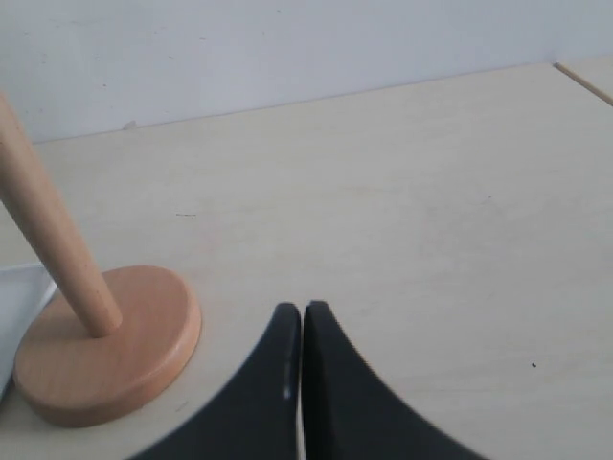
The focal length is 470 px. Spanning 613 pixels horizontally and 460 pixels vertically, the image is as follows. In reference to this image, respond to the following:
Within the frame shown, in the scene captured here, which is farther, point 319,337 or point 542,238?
point 542,238

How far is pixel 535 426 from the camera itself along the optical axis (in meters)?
0.255

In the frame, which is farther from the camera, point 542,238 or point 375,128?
point 375,128

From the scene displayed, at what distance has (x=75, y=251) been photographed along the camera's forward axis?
275 mm

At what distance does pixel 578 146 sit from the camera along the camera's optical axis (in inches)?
18.63

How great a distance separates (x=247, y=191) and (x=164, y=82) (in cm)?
25.6

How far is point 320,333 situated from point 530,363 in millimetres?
239

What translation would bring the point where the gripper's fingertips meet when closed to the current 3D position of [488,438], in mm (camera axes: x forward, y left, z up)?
(134, -98, -89)

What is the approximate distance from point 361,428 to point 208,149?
21.77 inches

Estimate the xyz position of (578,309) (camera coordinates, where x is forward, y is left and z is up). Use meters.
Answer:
(0.313, -0.179, -0.065)

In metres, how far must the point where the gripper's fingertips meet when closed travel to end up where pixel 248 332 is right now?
0.229

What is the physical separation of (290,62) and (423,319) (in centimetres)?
43.5

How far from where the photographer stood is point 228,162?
1.831 feet

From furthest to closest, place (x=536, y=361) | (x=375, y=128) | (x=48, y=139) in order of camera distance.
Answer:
(x=48, y=139), (x=375, y=128), (x=536, y=361)

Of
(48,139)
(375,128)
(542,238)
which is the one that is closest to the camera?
(542,238)

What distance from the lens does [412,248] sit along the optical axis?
1.262 ft

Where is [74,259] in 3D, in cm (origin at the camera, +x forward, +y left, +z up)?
(27.7, 13.4, -2.8)

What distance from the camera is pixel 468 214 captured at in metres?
0.411

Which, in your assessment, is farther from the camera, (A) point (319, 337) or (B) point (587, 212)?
(B) point (587, 212)

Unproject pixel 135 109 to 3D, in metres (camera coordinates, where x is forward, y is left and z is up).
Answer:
(0.672, 0.240, 0.143)

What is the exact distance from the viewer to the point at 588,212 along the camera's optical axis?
390 mm

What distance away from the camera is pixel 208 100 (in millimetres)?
669

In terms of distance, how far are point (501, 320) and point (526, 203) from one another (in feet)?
0.457

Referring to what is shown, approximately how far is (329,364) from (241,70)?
23.99 inches

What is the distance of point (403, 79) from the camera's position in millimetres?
668

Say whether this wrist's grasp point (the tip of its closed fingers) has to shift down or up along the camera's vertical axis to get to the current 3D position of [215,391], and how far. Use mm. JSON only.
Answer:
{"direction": "down", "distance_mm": 83}

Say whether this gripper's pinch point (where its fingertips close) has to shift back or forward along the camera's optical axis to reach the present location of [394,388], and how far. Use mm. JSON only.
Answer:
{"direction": "forward", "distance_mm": 166}
